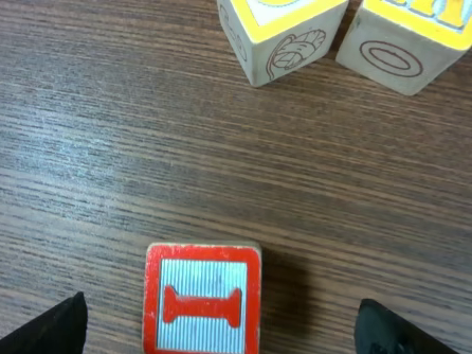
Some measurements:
From the camera's view, if a tape measure were pulled out from the gripper to reach the red drawing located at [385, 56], which way would it extend, right or left? right
Which has less clearance from the photo's bottom edge, the cube located at [201, 276] or the red drawing? the cube
Splitting the image down the middle and listing items per half, on which half's list, left or right, does the red drawing not appear? left
